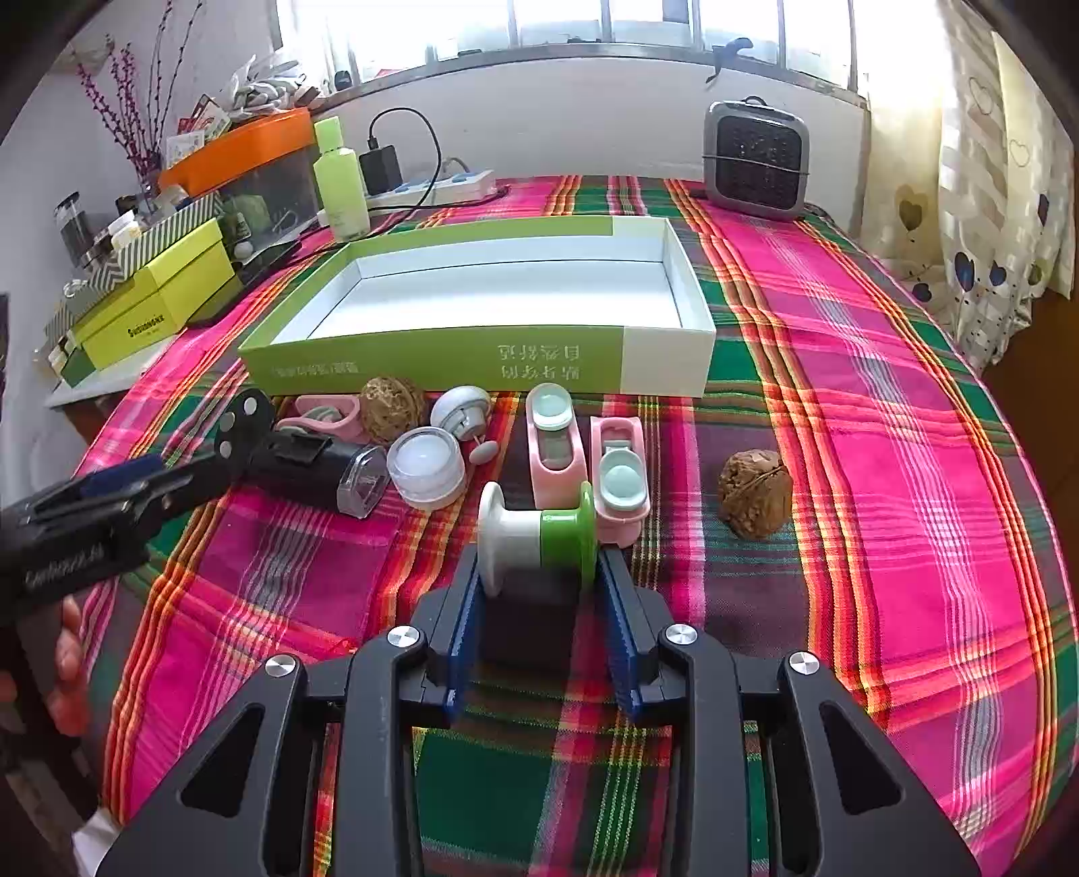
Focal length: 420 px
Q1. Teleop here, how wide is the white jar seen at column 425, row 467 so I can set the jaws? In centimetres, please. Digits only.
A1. 2.6

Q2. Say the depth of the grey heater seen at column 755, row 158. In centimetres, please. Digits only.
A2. 30.6

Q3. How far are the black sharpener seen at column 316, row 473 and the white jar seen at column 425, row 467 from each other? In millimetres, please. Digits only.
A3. 44

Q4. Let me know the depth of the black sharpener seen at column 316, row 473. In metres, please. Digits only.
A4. 0.140

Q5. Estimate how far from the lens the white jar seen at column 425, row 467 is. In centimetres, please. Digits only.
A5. 14.0

